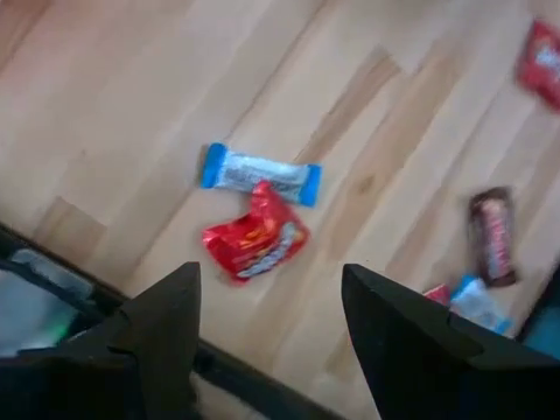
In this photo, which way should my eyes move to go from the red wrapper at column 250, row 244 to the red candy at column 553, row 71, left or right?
Right
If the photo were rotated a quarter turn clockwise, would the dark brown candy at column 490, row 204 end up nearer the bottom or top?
Bottom
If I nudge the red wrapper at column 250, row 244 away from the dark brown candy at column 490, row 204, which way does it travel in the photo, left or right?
Left
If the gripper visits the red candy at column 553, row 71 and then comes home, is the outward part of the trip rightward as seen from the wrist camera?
Yes
